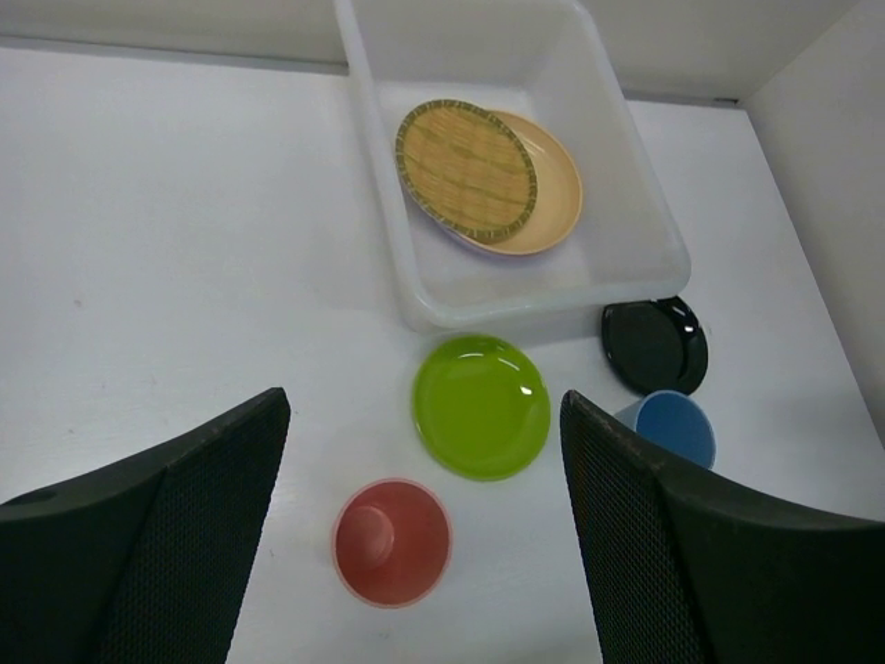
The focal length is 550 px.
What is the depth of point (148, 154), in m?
0.551
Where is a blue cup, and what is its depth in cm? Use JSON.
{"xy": [665, 418], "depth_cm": 52.2}
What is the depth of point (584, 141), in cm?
65.0
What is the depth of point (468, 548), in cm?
51.9
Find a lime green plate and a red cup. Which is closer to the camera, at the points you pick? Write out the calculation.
Lime green plate: pixel (480, 401), depth ~ 56.5 cm
Red cup: pixel (392, 533), depth ~ 46.9 cm
Compare the depths: 46.9 < 56.5
Answer: red cup
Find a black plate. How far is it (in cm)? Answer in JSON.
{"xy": [653, 339], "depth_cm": 66.3}
